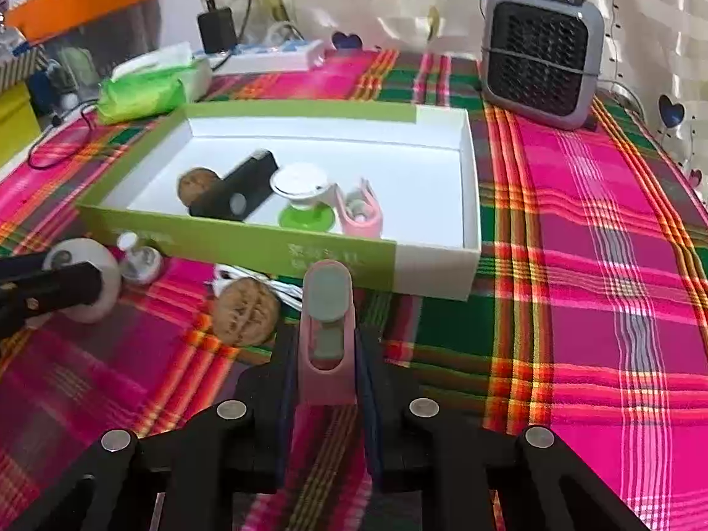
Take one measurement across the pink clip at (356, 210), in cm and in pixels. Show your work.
Physical span ~ 2.3 cm
Edge pixels: (338, 216), (379, 205)
Span in pixels = sqrt((379 - 338)**2 + (216 - 205)**2) = 42 px
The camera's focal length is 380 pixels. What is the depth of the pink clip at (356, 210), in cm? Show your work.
Distance = focal length * physical span / span in pixels = 380 * 2.3 / 42 = 20.8 cm
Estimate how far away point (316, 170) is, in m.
0.21
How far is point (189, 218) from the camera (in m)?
0.19
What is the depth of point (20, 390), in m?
0.15
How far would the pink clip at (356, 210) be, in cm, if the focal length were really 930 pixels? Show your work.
Distance = focal length * physical span / span in pixels = 930 * 2.3 / 42 = 50.9 cm
